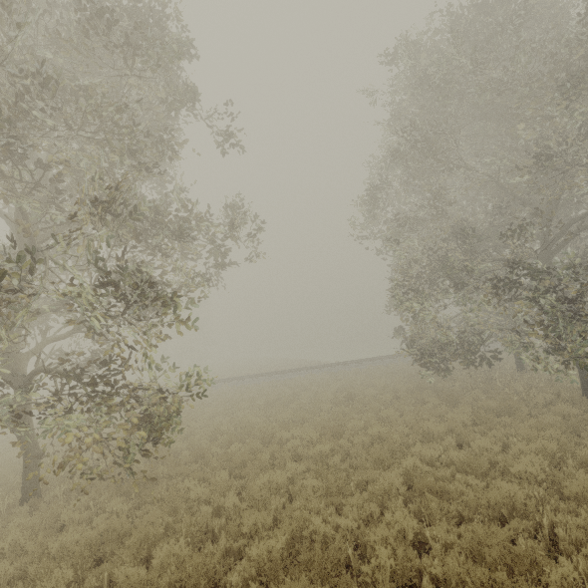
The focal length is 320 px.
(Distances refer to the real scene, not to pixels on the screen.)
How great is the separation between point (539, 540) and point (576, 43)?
13097mm

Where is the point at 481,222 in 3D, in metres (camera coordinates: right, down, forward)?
(8.42, -3.19, 14.35)

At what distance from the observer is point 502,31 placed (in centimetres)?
999

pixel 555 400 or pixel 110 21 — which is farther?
pixel 555 400

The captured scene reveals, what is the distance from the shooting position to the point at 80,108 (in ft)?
20.1

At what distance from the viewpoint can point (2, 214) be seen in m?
9.67

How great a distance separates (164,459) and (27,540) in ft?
12.8

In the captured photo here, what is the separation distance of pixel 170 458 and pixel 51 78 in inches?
400

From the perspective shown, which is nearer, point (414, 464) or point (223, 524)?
point (223, 524)

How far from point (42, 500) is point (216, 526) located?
576 cm

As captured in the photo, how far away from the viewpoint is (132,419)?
285 inches

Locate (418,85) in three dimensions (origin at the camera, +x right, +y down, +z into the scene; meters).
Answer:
(4.93, -8.30, 12.66)

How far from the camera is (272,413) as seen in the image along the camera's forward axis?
16.0 metres

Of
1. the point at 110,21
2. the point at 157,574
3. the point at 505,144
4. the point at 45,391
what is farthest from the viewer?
the point at 45,391

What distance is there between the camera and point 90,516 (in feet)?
25.7

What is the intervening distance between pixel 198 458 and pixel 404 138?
44.0 feet

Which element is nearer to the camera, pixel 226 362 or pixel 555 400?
pixel 555 400

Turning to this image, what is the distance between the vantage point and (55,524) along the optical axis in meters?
7.46

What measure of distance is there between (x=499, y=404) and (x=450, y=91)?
38.5ft

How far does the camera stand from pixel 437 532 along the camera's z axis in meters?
5.50

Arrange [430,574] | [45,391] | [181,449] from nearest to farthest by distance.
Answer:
[430,574] < [181,449] < [45,391]

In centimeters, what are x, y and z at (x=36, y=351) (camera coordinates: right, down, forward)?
(-790, 176, 971)

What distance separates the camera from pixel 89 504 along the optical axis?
8429mm
